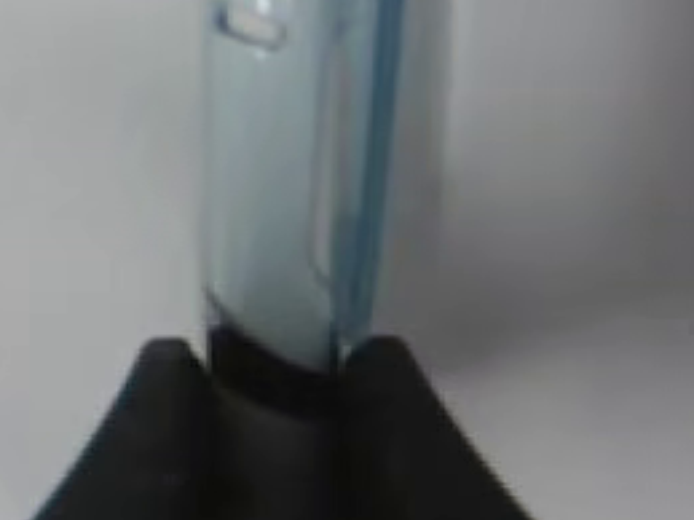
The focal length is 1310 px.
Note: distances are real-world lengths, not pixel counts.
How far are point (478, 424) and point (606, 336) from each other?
0.016 m

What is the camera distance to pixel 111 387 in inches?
5.25

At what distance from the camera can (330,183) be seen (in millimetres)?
110

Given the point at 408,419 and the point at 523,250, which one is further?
the point at 523,250

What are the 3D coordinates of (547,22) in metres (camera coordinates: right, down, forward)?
(0.017, -0.020, 0.112)

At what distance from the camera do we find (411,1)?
0.365 ft

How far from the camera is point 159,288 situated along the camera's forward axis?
127mm

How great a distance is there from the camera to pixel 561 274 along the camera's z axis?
0.126 meters

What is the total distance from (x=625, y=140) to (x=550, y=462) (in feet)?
0.122

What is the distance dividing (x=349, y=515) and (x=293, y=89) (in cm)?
3.4

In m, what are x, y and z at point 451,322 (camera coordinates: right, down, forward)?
(0.010, 0.006, 0.129)

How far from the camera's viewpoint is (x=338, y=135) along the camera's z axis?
11.1cm

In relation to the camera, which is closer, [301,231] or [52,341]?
[301,231]

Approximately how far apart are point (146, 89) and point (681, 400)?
0.201ft

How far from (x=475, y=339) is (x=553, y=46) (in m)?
0.031

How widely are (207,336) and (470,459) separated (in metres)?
0.028

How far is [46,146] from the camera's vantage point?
4.70 inches

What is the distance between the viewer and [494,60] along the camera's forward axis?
114 millimetres

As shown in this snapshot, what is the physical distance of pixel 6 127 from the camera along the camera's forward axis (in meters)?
0.118

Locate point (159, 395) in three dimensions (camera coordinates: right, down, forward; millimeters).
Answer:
(-15, 11, 106)
